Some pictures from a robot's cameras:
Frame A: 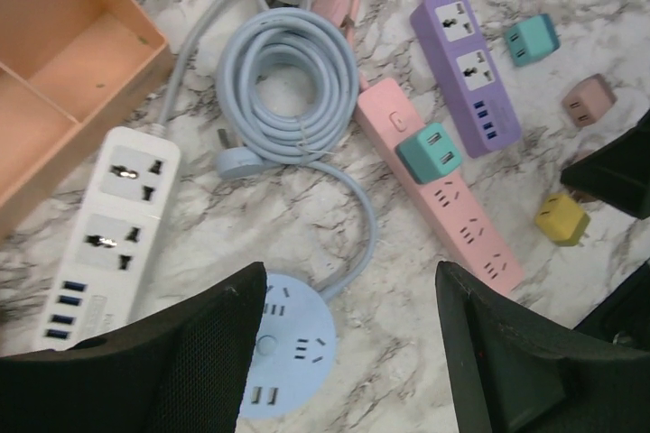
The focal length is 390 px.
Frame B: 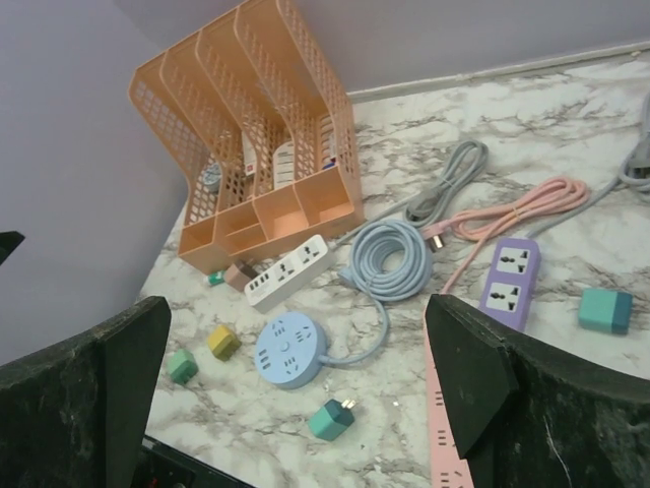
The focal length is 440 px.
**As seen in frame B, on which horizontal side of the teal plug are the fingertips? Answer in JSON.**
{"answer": "left"}

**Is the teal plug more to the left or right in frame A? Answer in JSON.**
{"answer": "right"}

